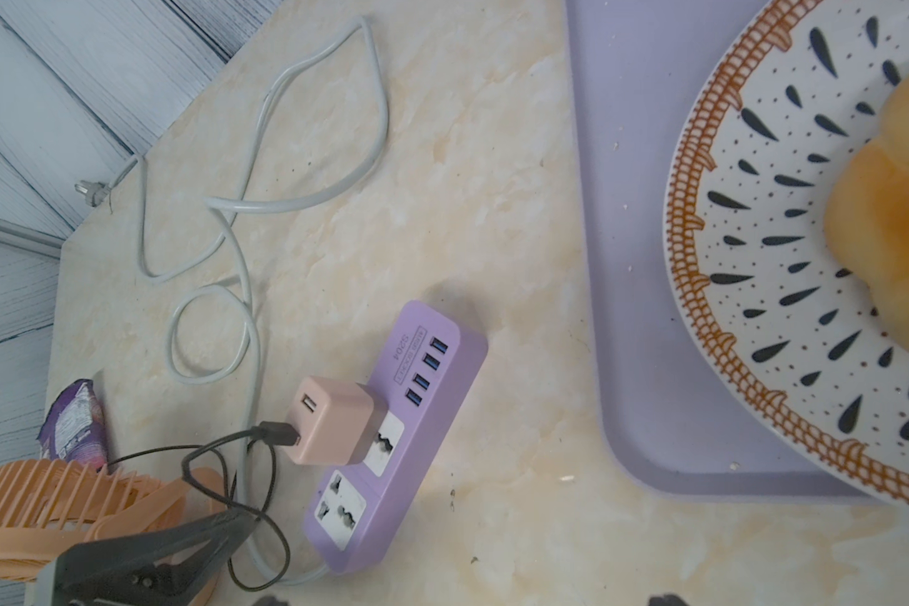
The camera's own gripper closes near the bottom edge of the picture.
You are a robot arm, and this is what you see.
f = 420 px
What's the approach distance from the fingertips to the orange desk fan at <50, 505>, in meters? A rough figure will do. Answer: 0.15 m.
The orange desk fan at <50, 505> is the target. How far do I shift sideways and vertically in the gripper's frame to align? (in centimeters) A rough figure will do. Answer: Left 28 cm; down 12 cm.
